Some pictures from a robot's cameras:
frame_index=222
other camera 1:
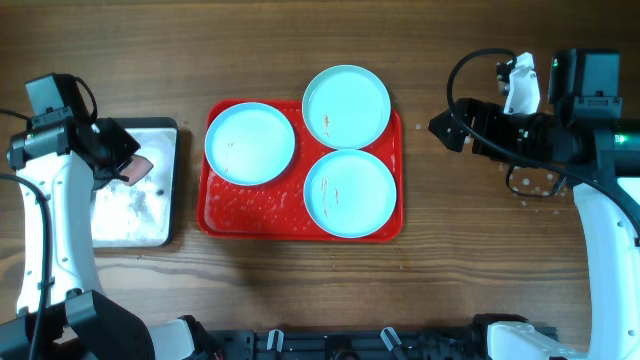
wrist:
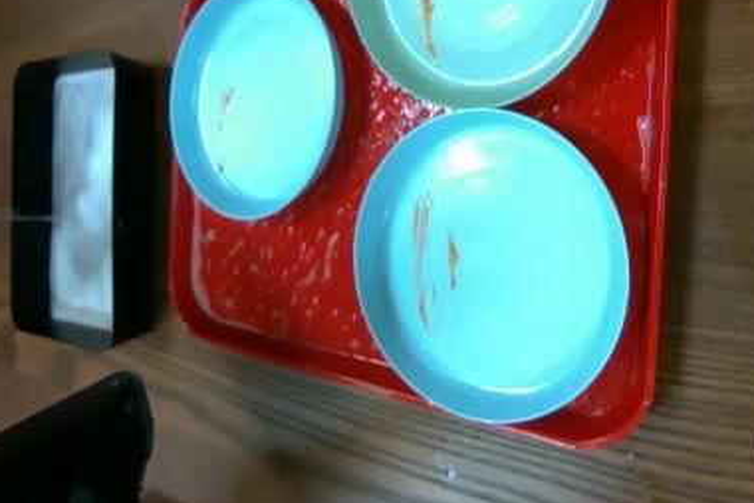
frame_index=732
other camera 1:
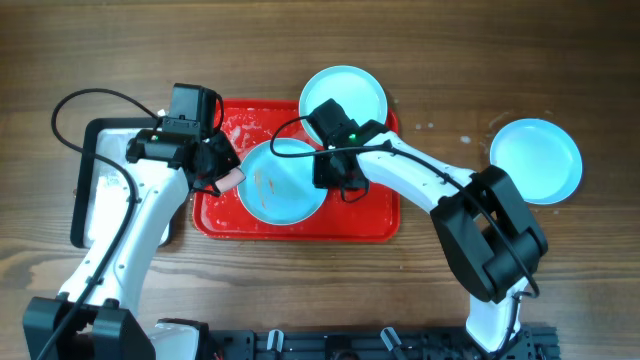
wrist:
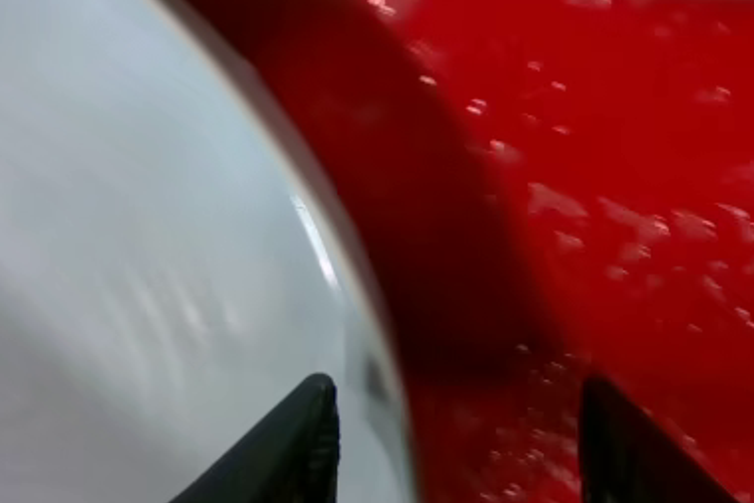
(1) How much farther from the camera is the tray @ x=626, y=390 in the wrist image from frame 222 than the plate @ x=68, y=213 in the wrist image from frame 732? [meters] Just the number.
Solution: 0.243
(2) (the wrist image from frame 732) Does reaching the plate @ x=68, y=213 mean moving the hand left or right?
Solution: left
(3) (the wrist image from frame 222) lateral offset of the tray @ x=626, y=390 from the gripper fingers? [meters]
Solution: 0.090 to the right
